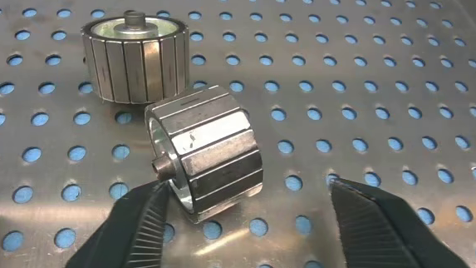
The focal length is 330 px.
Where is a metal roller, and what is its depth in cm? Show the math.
Pixel: (135, 51)
Edges: (85, 57), (187, 57)
Size in pixels = 187 − 85 = 102 px
Actual size ≈ 3.6 cm
Distance = focal length × actual size ÷ size in pixels = 330 × 3.6 ÷ 102 = 11.6 cm
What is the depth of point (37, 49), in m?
0.149
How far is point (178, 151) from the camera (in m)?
0.089
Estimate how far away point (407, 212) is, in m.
0.075
